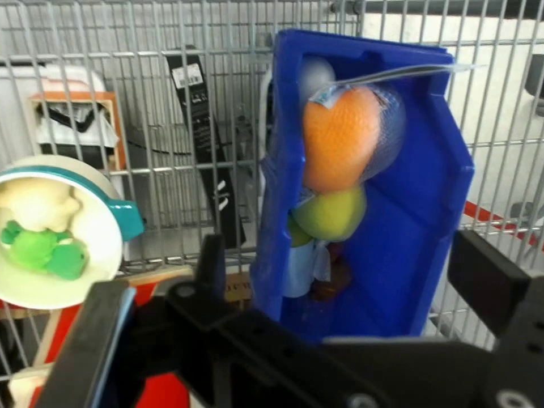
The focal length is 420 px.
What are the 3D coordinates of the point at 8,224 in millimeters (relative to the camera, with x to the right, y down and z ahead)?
(-227, 17, 354)

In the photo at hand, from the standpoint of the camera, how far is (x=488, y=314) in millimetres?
137

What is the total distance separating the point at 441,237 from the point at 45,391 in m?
0.29

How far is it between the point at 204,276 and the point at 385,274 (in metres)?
0.28

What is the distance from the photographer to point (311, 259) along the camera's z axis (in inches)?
15.69

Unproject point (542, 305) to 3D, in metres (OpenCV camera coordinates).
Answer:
(0.065, 0.025, 0.102)

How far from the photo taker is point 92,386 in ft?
0.26

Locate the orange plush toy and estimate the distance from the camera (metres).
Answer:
(341, 136), 0.280 metres

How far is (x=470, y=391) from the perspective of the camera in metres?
0.08

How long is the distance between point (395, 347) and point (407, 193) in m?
0.27

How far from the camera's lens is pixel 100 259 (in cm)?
37.6

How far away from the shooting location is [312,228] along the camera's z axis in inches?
14.11

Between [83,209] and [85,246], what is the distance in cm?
3.7

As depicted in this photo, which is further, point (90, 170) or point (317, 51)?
point (90, 170)

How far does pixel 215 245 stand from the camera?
0.14 m

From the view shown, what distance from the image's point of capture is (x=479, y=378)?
84mm

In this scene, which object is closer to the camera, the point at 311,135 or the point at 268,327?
the point at 268,327

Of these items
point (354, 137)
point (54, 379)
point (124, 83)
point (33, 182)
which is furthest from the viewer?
point (124, 83)

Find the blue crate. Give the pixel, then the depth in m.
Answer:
(434,147), 0.319 m
